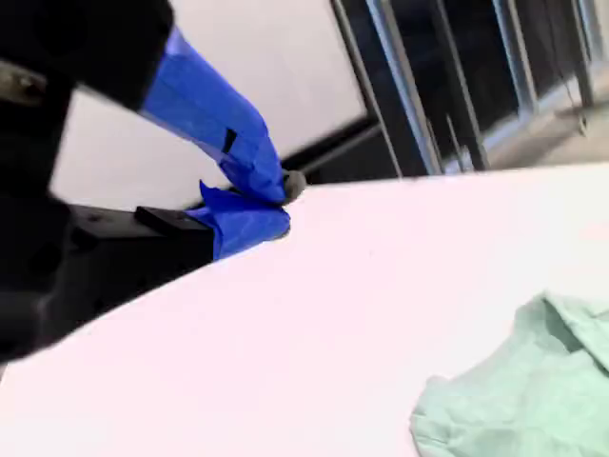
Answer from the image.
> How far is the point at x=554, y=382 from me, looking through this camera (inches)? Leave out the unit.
8
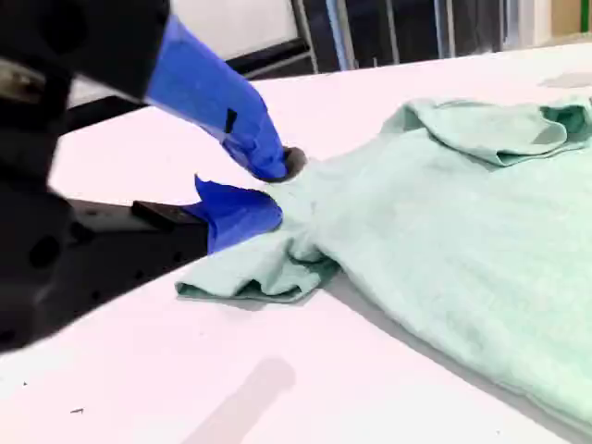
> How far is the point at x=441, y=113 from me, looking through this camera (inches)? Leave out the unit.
10
